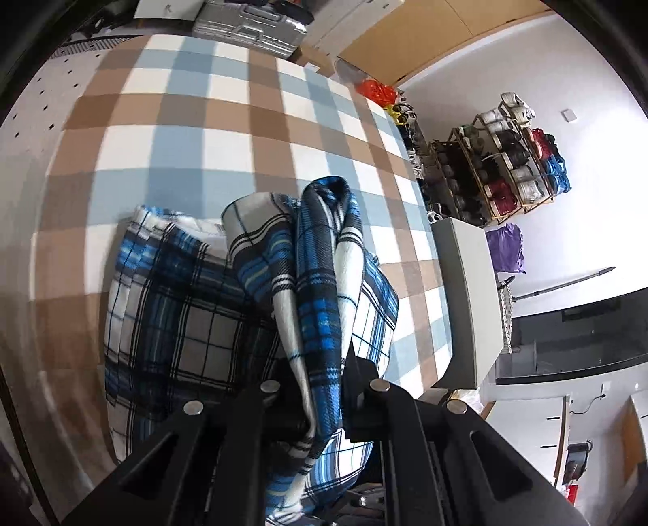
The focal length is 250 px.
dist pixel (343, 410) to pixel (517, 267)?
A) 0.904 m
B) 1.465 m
B
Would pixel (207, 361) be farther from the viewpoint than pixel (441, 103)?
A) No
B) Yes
A
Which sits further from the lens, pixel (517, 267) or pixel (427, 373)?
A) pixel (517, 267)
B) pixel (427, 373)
A
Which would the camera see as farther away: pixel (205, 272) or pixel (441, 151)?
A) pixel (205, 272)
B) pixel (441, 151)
B
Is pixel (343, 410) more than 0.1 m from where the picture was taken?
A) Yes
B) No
B
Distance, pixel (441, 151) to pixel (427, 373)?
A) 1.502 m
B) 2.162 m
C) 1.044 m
A
